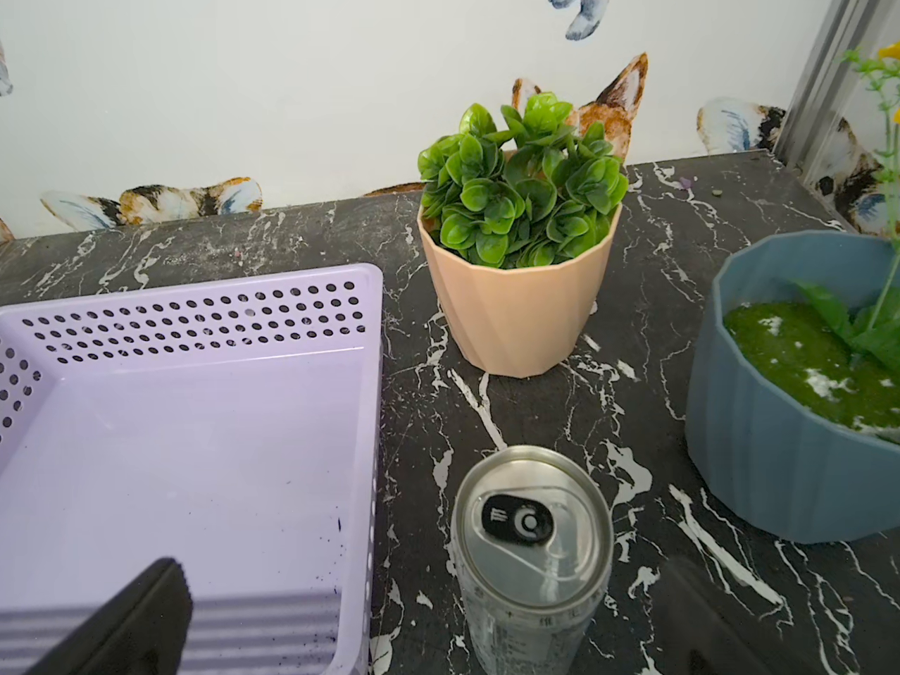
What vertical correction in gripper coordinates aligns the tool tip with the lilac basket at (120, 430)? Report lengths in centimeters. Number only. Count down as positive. 17.6
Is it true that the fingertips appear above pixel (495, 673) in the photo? yes
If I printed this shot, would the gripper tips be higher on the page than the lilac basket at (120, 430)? no
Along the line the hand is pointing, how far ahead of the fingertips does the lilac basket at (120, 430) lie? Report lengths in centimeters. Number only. 25.3
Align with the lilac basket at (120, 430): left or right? left
